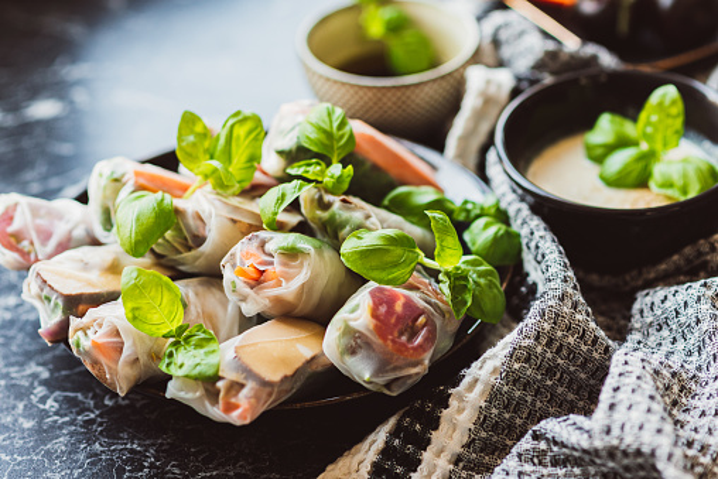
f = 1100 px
the rice paper roll at (142, 349) width, estimated	4 cm.
measured depth of the stack of spring rolls	49 cm.
longest side of the green basil sprig at (450, 263)	7 cm.
depth of the green basil sprig at (450, 263)	50 cm.
the stack of spring rolls_width	20 cm.
camera depth of the orange carrot slice at (392, 156)	57 cm.
the green basil sprig at (450, 263) / the stack of spring rolls at (233, 280) distance	10 cm.
